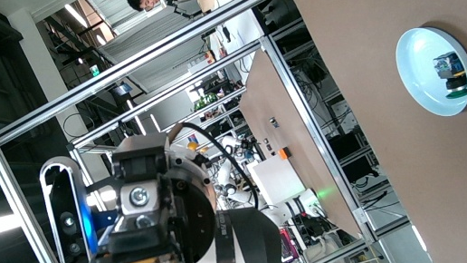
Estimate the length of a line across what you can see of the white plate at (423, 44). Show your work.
Actual size: about 17.8 cm
Edges: (415, 28), (457, 113)
Size in pixels = sqrt((457 - 415)^2 + (113 - 28)^2) = 95 px
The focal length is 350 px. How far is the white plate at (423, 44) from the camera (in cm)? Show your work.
Depth = focal length * actual size / size in pixels = 350 * 17.8 / 95 = 65.6 cm
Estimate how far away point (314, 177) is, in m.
2.210
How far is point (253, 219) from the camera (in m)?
0.385
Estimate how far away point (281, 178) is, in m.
2.631
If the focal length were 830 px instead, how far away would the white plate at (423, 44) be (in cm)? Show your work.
Depth = focal length * actual size / size in pixels = 830 * 17.8 / 95 = 155.5 cm
